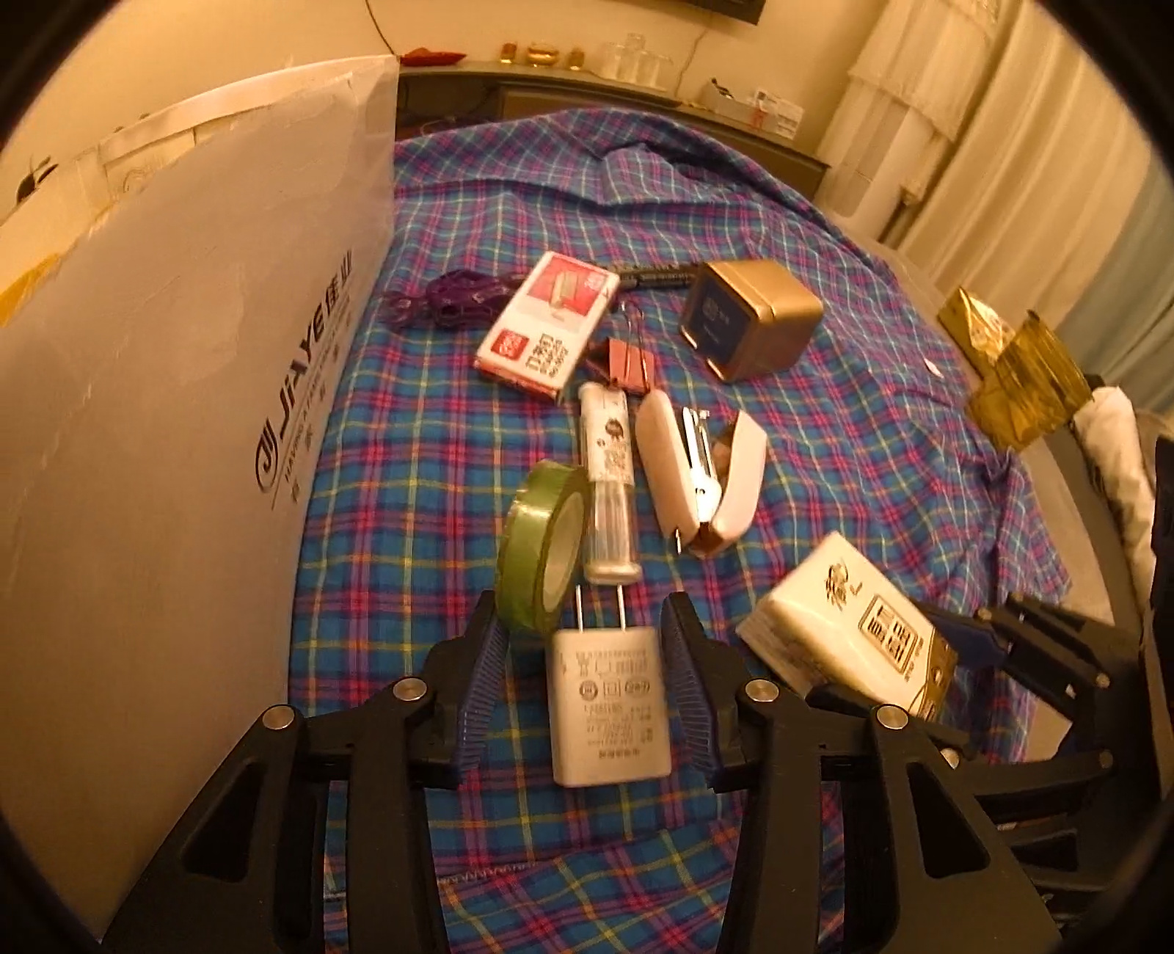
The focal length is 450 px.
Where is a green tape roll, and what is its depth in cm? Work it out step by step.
Location: (540, 551)
Endpoints: (526, 632), (554, 462)
Size in pixels = √((554 - 526)² + (632 - 462)²) = 172 px
True size ≈ 4.2 cm
Distance = focal length · true size / size in pixels = 450 · 4.2 / 172 = 11.0 cm
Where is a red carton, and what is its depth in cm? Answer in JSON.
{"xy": [547, 338], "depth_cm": 17.6}
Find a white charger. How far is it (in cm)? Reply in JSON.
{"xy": [610, 705], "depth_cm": 10.6}
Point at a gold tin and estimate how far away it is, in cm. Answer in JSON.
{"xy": [749, 320], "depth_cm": 18.0}
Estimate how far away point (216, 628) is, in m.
0.067
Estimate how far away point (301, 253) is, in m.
0.101
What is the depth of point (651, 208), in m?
0.294
